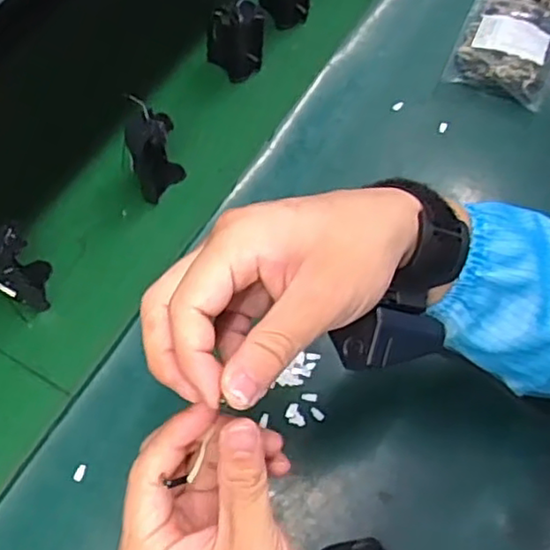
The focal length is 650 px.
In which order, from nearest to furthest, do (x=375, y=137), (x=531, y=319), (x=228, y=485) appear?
(x=228, y=485) < (x=531, y=319) < (x=375, y=137)

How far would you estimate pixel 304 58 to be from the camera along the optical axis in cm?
65.4

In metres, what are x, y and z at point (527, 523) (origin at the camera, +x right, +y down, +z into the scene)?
(0.171, 0.168, 0.455)

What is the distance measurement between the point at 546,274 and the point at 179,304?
8.66 inches

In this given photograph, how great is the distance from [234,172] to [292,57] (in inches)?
6.01

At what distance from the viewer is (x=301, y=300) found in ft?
0.950

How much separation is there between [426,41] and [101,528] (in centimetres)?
52.6

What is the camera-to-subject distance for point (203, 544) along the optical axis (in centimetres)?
29.8

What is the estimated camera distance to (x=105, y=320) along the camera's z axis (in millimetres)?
518

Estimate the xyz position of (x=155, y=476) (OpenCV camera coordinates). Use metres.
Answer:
(-0.054, 0.091, 0.296)

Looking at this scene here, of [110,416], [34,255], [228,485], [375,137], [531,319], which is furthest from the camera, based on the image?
[375,137]

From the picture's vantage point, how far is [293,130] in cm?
58.8

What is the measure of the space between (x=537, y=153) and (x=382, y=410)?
0.284m

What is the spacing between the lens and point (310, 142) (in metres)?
0.588

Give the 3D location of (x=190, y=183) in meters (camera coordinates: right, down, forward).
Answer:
(-0.076, -0.082, 0.581)

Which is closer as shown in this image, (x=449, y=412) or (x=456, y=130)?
(x=449, y=412)

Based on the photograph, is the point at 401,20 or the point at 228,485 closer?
the point at 228,485

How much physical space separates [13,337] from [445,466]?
13.48 inches

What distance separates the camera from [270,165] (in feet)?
1.872

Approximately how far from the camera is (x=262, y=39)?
25.01 inches

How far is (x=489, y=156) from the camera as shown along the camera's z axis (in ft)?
1.980

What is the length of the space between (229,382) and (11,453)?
0.872 ft

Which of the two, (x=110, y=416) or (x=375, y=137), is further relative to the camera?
(x=375, y=137)
